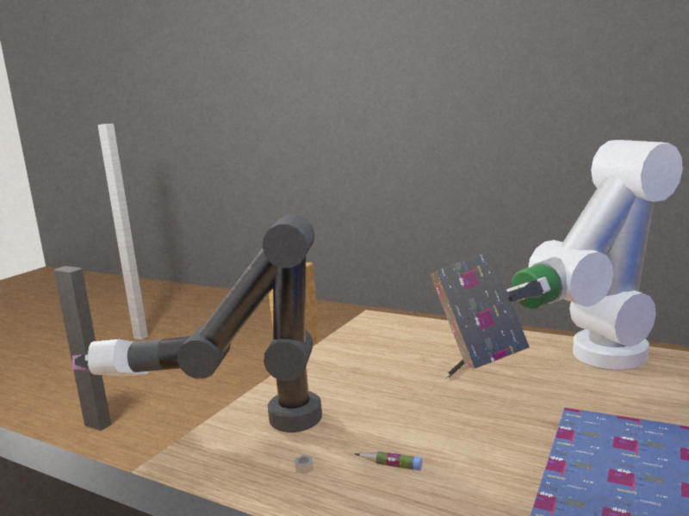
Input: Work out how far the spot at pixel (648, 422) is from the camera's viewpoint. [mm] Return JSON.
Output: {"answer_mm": 882}
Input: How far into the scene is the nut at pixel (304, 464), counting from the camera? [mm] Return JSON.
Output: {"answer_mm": 916}
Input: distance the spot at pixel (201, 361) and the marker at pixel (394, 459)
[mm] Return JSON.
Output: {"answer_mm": 347}
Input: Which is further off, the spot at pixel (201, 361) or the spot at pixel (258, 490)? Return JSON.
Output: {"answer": "spot at pixel (201, 361)"}
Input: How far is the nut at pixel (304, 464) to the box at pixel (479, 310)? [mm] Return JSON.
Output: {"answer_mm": 367}
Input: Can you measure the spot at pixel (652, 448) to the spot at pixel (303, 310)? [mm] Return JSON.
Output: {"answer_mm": 526}
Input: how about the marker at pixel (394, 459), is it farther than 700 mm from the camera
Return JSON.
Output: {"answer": true}
